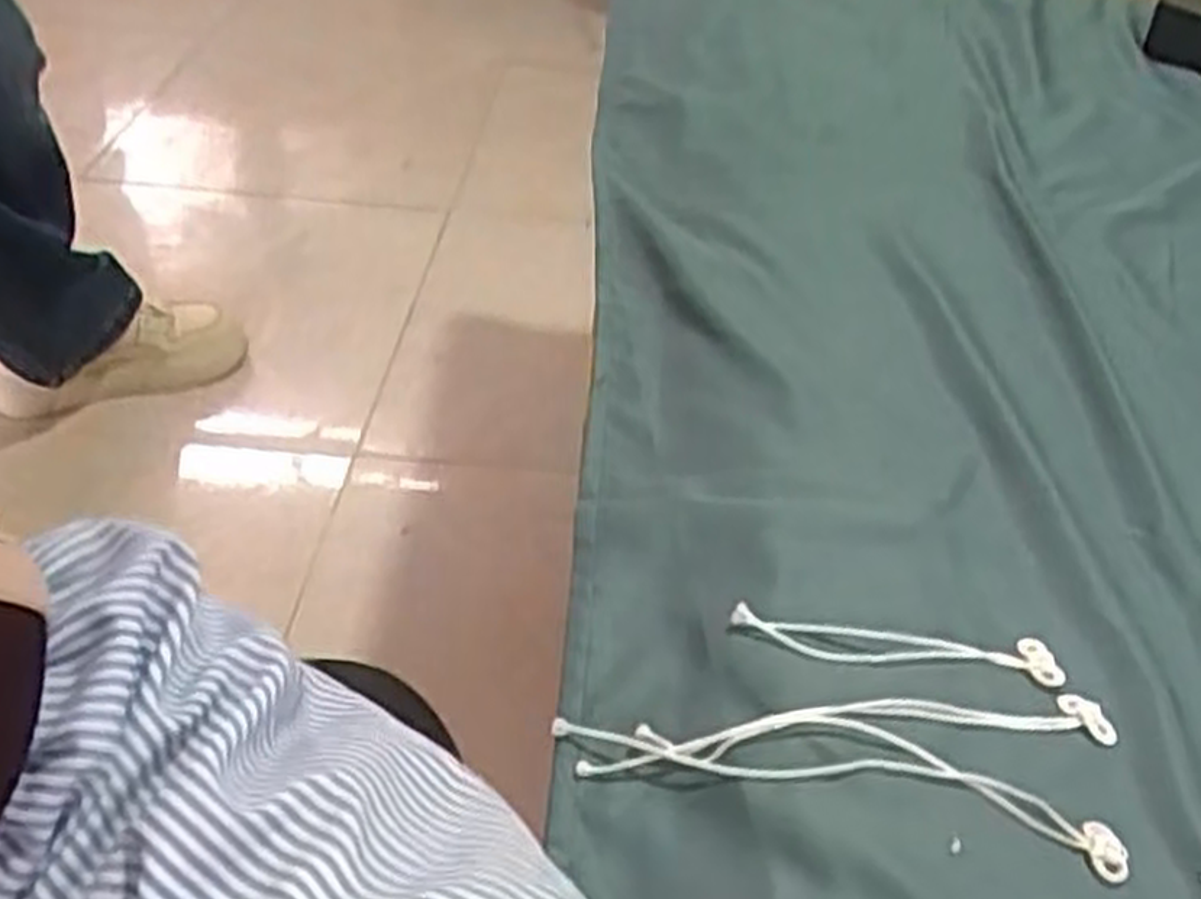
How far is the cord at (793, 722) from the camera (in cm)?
39.2
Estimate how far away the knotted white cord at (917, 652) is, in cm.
43.2
